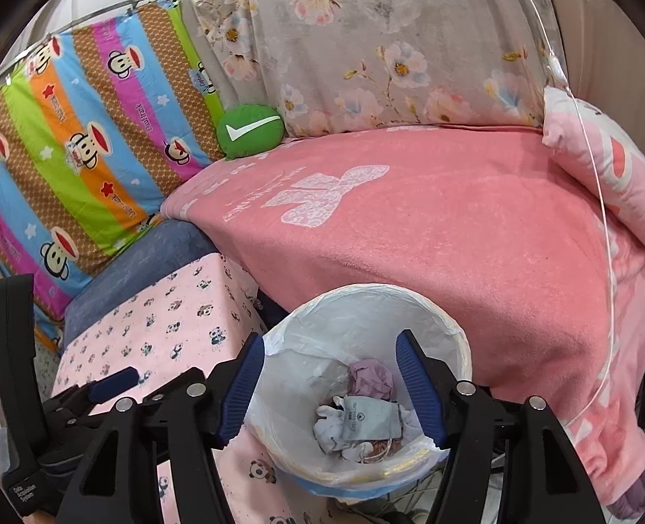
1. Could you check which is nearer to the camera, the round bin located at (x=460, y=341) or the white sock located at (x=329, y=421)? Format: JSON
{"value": "round bin"}
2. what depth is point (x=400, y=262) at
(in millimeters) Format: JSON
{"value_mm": 328}
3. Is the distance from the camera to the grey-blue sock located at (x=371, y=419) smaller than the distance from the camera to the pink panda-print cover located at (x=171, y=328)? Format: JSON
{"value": true}
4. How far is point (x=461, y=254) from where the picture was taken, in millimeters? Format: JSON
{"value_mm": 302}
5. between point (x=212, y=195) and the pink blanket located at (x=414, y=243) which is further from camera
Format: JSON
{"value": "point (x=212, y=195)"}
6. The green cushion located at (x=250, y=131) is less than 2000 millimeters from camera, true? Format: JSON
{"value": true}
